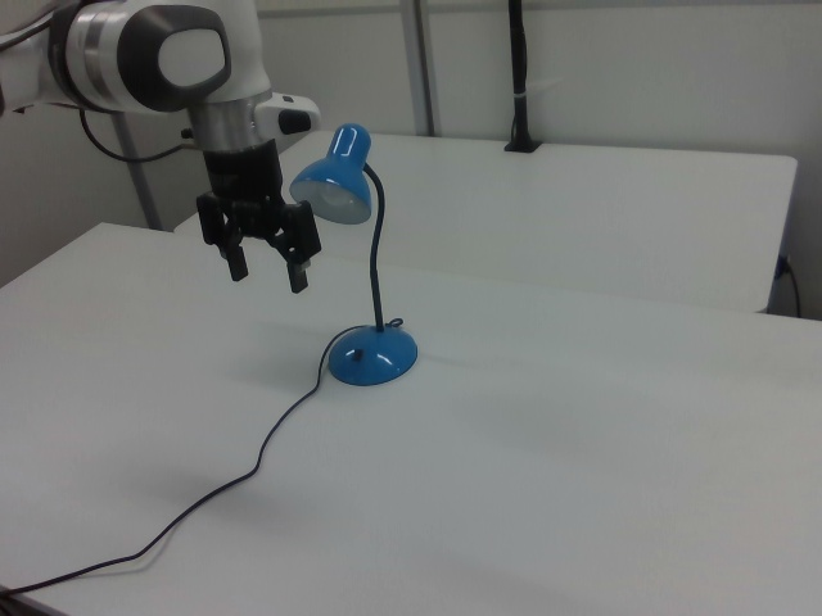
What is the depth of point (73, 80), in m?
0.694
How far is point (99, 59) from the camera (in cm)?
66.2
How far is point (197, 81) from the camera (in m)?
0.687
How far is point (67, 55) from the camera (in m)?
0.685
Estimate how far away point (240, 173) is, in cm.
79.0
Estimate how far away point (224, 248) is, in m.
0.884
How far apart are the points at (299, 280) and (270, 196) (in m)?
0.097
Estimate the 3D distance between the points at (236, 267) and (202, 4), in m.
0.303
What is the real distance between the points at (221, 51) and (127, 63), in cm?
8.9
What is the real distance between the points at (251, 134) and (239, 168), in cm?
3.8
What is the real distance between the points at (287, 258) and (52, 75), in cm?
28.1
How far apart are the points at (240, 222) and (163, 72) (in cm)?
21.8
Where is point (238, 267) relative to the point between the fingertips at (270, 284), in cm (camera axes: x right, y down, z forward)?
-3.9, -2.0, 1.1
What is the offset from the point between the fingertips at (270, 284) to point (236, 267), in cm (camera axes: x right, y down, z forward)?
-4.0, -2.0, 0.9
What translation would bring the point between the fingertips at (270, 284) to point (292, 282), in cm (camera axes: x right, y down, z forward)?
3.1, 0.0, -3.7
